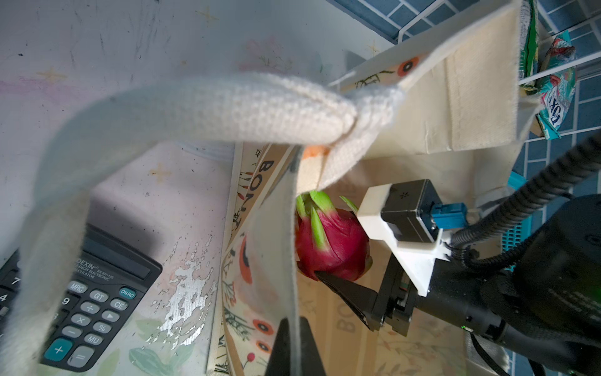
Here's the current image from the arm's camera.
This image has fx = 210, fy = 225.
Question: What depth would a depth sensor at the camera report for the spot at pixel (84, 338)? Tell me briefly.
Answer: 236 mm.

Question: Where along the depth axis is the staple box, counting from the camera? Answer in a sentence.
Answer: I don't see a staple box.

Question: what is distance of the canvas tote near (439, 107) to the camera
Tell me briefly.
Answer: Maybe 148 mm.

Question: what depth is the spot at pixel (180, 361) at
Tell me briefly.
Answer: About 296 mm.

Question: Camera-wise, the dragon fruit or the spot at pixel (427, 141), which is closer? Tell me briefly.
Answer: Looks like the spot at pixel (427, 141).

